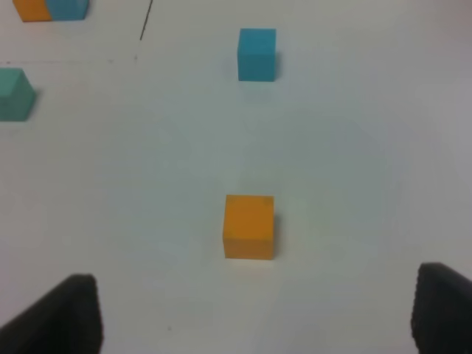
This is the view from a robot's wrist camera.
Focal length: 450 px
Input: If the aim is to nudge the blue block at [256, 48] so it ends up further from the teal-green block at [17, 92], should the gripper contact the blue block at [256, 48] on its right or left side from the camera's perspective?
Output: left
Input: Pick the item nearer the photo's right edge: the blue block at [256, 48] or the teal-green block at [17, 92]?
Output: the blue block
